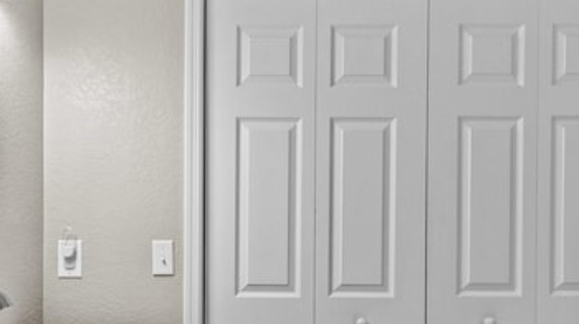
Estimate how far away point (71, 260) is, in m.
2.22
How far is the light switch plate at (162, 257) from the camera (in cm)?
222.1
